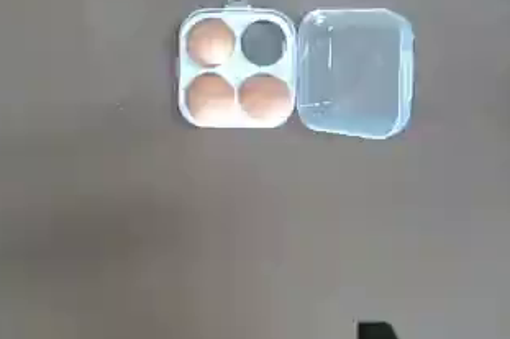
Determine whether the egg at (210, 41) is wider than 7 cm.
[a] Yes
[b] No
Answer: [b] No
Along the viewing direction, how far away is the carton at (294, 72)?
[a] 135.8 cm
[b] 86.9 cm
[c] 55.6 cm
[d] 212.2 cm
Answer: [c] 55.6 cm
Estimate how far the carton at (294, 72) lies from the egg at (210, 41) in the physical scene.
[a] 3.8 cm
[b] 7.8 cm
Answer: [b] 7.8 cm
